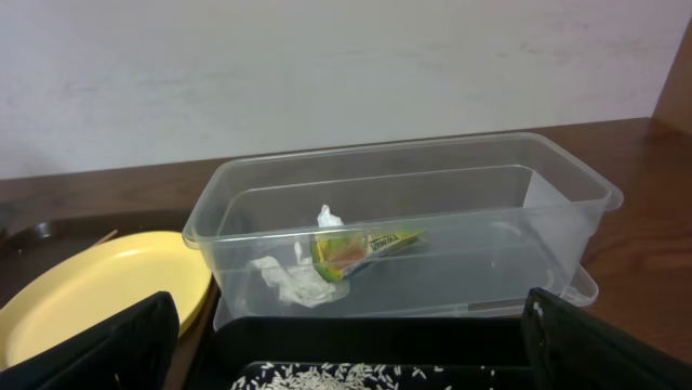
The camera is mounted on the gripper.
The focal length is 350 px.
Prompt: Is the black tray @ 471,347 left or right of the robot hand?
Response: right

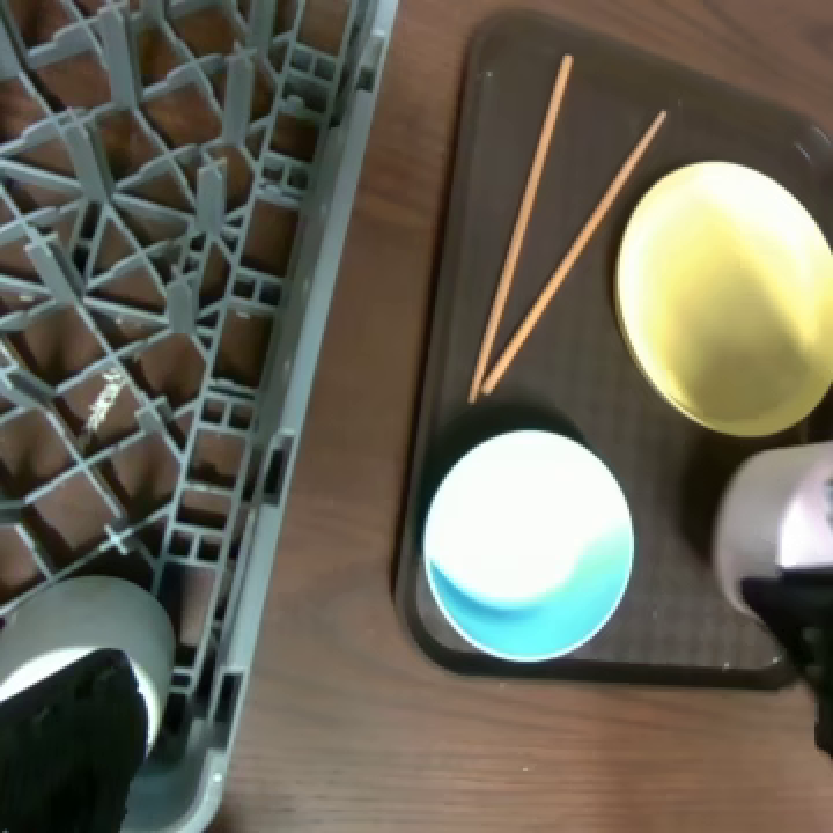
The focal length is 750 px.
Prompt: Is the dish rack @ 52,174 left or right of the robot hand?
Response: left

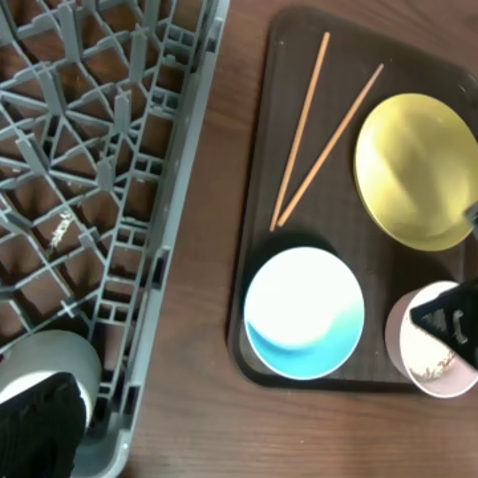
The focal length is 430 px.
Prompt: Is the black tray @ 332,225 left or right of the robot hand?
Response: right

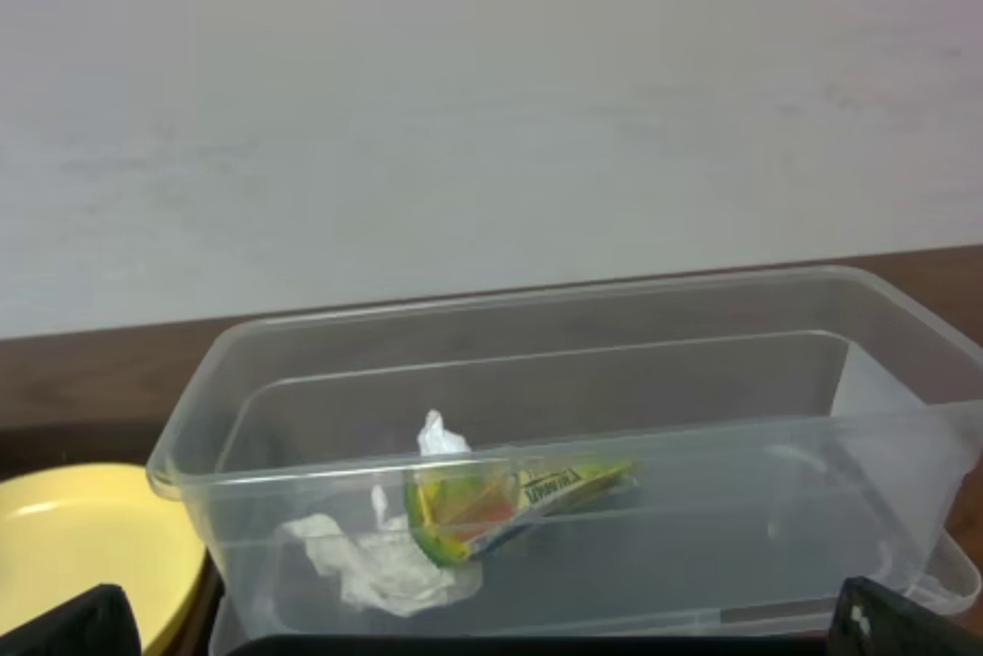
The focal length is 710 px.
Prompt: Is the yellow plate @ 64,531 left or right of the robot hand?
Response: left

